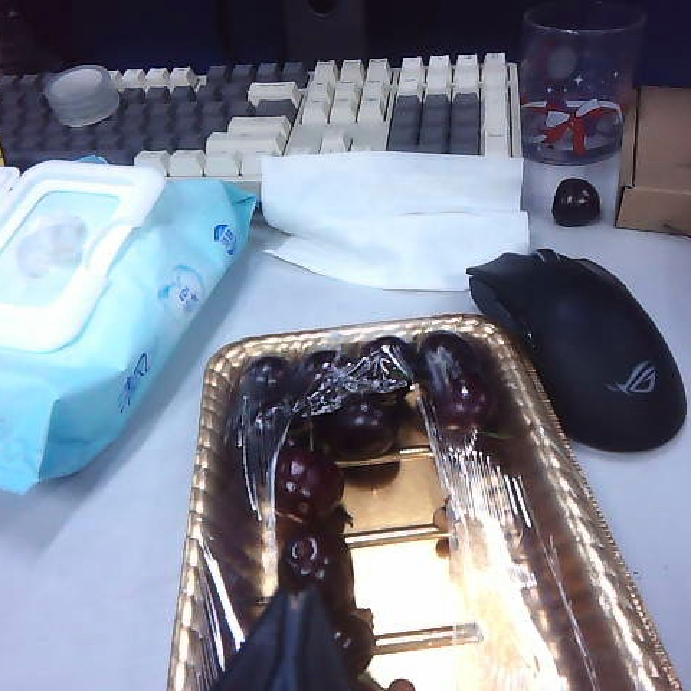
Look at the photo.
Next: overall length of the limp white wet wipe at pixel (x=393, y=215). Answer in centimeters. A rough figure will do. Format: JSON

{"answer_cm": 15}

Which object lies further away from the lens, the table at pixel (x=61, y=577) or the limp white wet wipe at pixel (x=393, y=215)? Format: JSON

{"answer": "limp white wet wipe"}

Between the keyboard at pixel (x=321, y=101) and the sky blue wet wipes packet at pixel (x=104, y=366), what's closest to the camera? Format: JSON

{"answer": "sky blue wet wipes packet"}

